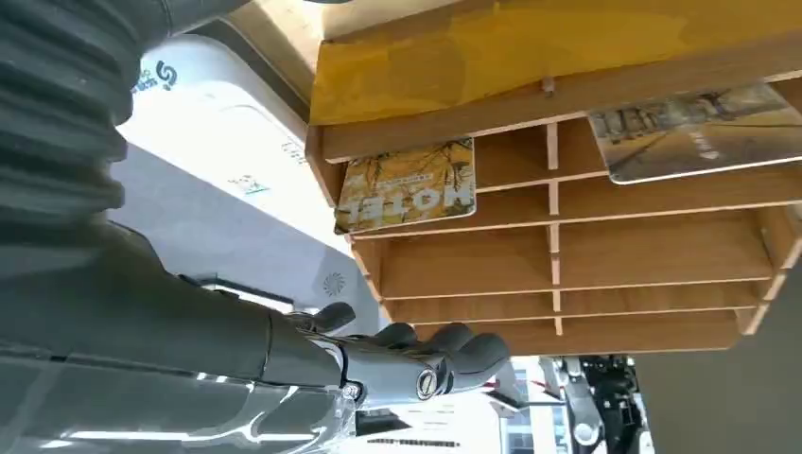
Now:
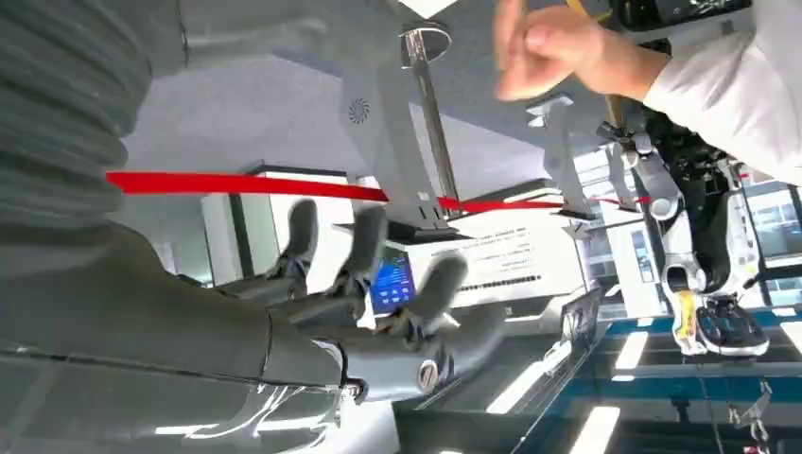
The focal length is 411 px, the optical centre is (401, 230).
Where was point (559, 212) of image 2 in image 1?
[490, 392]
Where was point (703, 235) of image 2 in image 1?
out of view
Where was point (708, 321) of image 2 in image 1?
out of view
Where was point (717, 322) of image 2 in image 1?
out of view
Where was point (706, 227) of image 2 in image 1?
out of view
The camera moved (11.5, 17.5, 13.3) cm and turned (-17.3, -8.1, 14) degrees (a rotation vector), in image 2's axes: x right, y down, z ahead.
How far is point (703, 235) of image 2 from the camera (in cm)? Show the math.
Match in image 1: out of view, so can't triangulate
Depth by eye ≈ 157.8 cm
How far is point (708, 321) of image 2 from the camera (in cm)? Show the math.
Match in image 1: out of view, so can't triangulate
Depth by eye ≈ 163.1 cm
